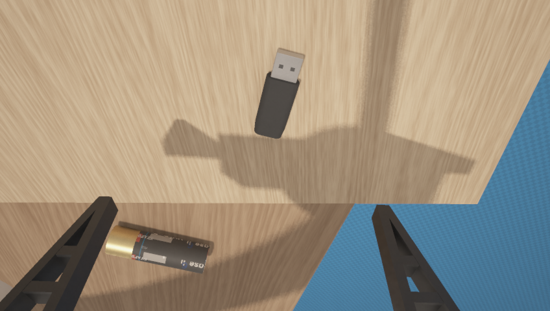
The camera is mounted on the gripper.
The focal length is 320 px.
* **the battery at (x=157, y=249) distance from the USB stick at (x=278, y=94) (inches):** 6
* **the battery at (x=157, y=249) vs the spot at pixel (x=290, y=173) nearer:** spot at pixel (x=290, y=173)
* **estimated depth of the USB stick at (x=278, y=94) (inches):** 6
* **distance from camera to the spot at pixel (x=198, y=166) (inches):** 8
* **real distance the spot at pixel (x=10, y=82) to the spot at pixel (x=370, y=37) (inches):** 7
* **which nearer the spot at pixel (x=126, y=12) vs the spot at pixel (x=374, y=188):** spot at pixel (x=126, y=12)
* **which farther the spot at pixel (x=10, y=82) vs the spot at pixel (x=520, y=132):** spot at pixel (x=520, y=132)
